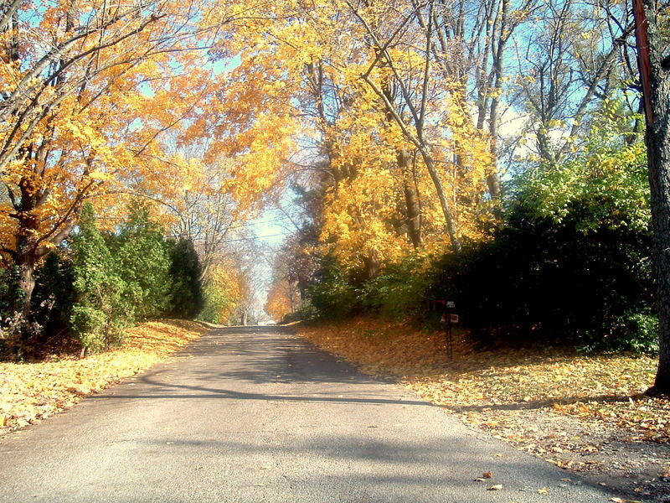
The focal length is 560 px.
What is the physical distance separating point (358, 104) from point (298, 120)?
3693 mm

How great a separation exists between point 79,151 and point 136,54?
3.58m

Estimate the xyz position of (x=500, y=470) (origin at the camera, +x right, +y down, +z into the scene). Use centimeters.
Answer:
(149, 197, 503)

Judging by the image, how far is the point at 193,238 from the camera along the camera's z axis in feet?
135

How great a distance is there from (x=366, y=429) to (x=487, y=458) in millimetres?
1730

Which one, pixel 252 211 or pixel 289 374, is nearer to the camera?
pixel 289 374

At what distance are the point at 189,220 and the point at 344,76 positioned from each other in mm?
25378

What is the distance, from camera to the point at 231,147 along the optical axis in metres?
18.8

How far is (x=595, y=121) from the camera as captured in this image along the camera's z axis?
13.7 m

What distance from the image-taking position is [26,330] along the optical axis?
54.4 ft

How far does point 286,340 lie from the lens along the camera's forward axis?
24.5 meters

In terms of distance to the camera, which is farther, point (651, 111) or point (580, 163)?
point (580, 163)

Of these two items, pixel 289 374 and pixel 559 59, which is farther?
pixel 559 59

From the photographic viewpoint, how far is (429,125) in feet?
65.6

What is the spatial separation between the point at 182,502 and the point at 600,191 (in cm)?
878

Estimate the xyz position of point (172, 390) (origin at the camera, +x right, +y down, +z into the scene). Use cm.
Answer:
(-299, 254, 1023)

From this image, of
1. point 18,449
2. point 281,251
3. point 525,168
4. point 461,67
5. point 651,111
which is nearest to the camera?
point 18,449

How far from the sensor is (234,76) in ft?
57.8

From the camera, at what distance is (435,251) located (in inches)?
636

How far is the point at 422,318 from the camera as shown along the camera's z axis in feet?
55.1

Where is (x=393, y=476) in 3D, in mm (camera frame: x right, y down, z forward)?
(513, 1984, 4922)

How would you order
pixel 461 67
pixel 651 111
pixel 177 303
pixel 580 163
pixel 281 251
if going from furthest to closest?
1. pixel 281 251
2. pixel 177 303
3. pixel 461 67
4. pixel 580 163
5. pixel 651 111

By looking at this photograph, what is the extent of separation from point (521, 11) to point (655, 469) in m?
15.6
